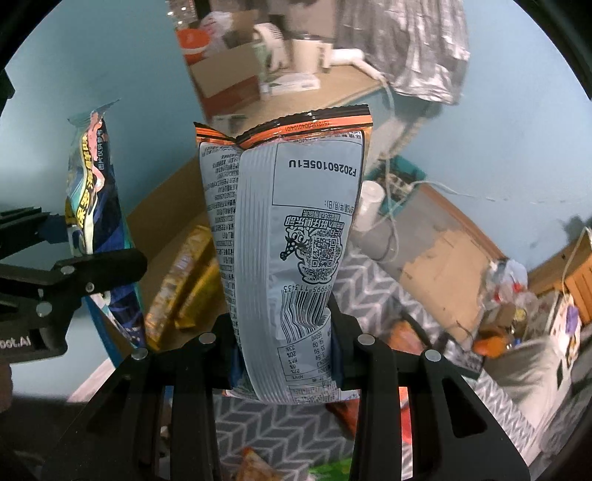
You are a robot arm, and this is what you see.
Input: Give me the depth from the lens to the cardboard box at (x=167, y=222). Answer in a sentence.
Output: The camera is 34.7 centimeters from the cardboard box at (x=167, y=222).
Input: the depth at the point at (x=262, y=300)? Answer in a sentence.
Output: The camera is 7.2 centimeters from the point at (x=262, y=300).
